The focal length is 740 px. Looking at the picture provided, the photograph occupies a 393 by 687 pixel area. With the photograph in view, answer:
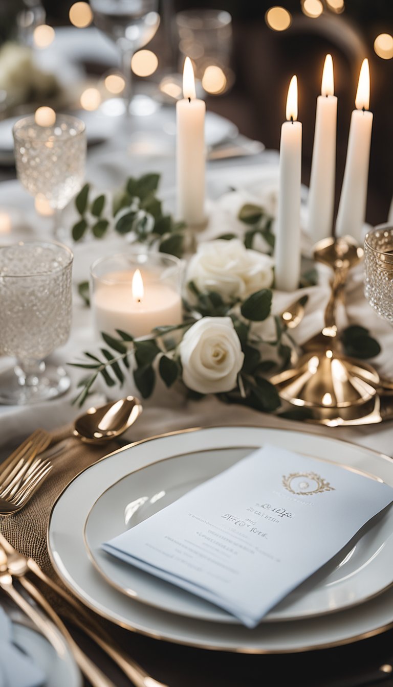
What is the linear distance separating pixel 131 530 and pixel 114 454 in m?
0.12

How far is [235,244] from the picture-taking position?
949 millimetres

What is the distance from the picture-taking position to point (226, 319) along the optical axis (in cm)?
81

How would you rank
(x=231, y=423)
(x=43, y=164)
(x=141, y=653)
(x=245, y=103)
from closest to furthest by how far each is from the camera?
(x=141, y=653) < (x=231, y=423) < (x=43, y=164) < (x=245, y=103)

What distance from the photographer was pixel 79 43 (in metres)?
2.44

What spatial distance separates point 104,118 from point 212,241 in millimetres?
839

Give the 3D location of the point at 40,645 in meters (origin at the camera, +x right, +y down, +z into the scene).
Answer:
(-0.11, 0.21, 0.51)

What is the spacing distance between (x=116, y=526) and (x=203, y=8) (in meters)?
3.60

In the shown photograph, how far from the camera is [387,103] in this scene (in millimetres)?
2271

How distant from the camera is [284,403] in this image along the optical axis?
0.88m

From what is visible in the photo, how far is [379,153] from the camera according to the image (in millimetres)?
2355

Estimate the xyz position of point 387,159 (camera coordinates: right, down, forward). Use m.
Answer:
(0.60, -0.57, 2.32)

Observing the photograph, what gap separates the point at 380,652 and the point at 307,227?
658 millimetres

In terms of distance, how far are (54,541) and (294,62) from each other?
2.43 metres

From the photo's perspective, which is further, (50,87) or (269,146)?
(269,146)

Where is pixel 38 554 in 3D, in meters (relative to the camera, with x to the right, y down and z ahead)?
(-0.13, 0.18, 0.63)

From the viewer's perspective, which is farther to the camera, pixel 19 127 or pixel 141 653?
pixel 19 127

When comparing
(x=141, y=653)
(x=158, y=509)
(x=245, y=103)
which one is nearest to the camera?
(x=141, y=653)

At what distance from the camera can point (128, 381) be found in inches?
33.7

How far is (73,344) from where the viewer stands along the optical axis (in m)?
1.01

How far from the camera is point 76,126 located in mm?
1241

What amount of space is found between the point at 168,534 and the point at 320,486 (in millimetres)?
155

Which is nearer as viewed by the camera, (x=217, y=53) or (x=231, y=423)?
(x=231, y=423)
